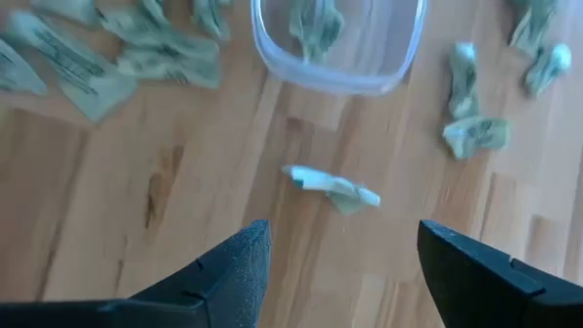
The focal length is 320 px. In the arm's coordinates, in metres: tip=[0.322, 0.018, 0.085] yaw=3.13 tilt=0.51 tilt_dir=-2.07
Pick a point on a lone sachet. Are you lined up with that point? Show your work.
Lone sachet: pixel (333, 188)
Going straight down, the gripper lands at: (294, 218)
Gap right in the picture ~ 0.021 m
Gap up in the picture ~ 0.018 m
Picture right, in the arm's axes = (cos(yaw), sin(yaw)) = (cos(3.13), sin(3.13)) = (-1.000, 0.012)
Picture up, in the arm's axes = (-sin(yaw), cos(yaw)) = (-0.012, -1.000)
Move = gap right * picture right + gap up * picture up = 0.021 * (-1.000, 0.012) + 0.018 * (-0.012, -1.000) = (-0.021, -0.018) m
Target = tip + move = (0.322, 0.018) + (-0.021, -0.018) = (0.301, 0.000) m
Distance to move = sqrt((-0.021)**2 + (-0.018)**2) = 0.028 m
Lined up (within 0.02 m)? 0.028 >= 0.02, so no
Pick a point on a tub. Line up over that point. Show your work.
Tub: pixel (336, 49)
Going straight down, the gripper lands at: (294, 218)
Gap right in the picture ~ 0.028 m
Gap up in the picture ~ 0.114 m
Picture right, in the arm's axes = (cos(yaw), sin(yaw)) = (cos(3.13), sin(3.13)) = (-1.000, 0.012)
Picture up, in the arm's axes = (-sin(yaw), cos(yaw)) = (-0.012, -1.000)
Move = gap right * picture right + gap up * picture up = 0.028 * (-1.000, 0.012) + 0.114 * (-0.012, -1.000) = (-0.029, -0.114) m
Target = tip + move = (0.322, 0.018) + (-0.029, -0.114) = (0.293, -0.096) m
Distance to move = sqrt((-0.029)**2 + (-0.114)**2) = 0.118 m
Lined up before the move (within 0.02 m)? 0.118 >= 0.02, so no
